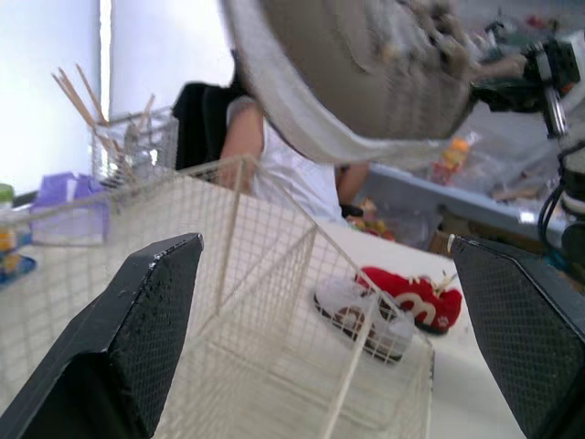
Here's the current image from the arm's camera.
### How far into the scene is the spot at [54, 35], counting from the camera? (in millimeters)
824 millimeters.

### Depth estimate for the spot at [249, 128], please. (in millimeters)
1043 millimeters.

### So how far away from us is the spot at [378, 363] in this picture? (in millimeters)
433 millimeters.

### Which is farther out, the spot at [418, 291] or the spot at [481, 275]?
The spot at [418, 291].

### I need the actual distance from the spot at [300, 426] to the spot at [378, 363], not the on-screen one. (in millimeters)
141 millimeters.

